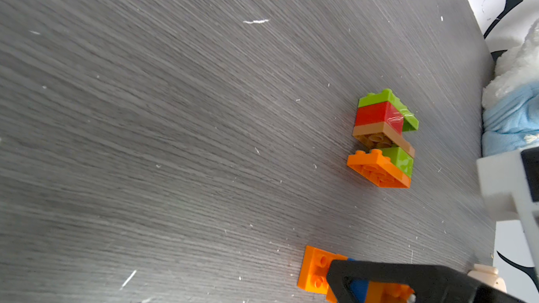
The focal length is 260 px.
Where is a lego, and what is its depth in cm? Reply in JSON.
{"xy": [377, 134], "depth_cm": 24.4}
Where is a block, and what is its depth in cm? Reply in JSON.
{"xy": [375, 165], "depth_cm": 23.4}
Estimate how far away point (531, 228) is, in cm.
12.4
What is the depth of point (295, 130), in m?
0.21
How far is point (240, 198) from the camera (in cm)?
17.9
